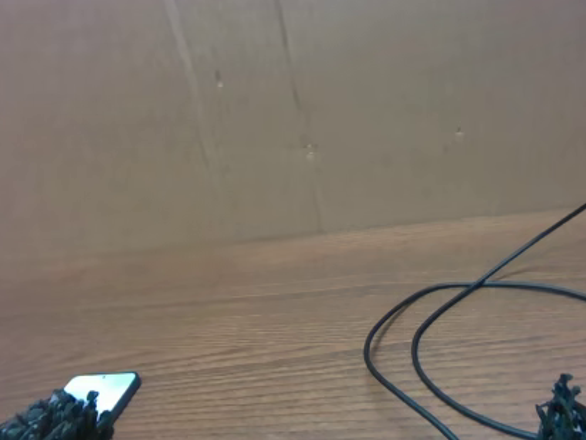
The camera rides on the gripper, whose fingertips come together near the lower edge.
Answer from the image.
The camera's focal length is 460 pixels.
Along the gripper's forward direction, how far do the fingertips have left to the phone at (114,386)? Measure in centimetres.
25.9 centimetres
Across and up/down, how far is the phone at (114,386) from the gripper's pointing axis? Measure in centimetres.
Left: 19.1 centimetres / down: 21.8 centimetres
